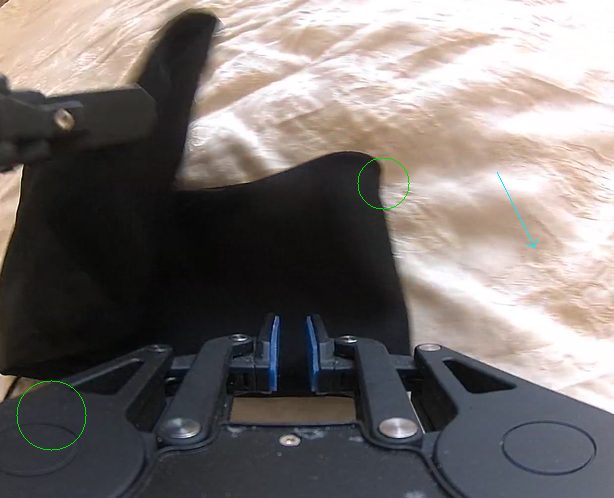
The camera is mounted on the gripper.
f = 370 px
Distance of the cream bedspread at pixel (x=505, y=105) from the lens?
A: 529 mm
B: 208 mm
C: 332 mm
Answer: B
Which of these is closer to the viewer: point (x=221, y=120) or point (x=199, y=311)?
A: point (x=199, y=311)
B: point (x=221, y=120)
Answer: A
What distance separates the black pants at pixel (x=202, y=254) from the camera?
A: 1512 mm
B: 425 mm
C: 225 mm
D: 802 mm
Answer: C
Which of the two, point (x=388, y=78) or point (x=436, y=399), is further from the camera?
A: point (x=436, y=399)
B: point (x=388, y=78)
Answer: B
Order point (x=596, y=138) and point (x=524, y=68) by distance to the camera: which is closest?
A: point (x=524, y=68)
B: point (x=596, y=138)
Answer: B
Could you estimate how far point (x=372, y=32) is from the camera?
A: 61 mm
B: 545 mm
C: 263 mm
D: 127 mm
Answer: C
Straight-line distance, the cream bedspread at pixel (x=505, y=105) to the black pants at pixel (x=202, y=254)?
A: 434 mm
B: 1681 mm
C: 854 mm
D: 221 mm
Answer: D
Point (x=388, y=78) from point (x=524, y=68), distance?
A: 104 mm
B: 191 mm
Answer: A
